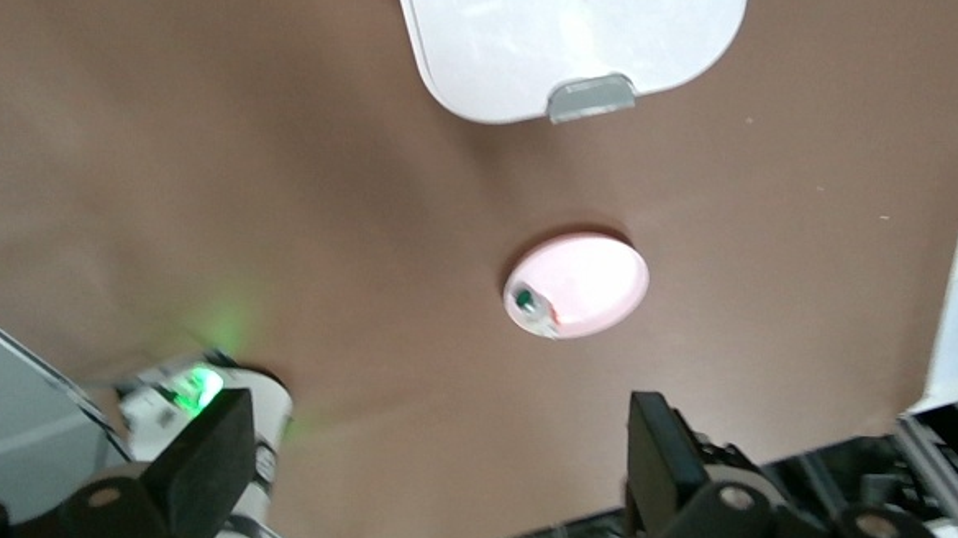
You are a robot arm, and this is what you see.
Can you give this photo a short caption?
Gripper above a brown tabletop with a pale dish
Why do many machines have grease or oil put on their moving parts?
It reduces friction and wear so the parts move smoothly and last longer.
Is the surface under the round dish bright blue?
No, the surface is brown.
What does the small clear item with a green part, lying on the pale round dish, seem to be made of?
Clear plastic or glass
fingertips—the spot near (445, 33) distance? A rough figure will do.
~12 inches
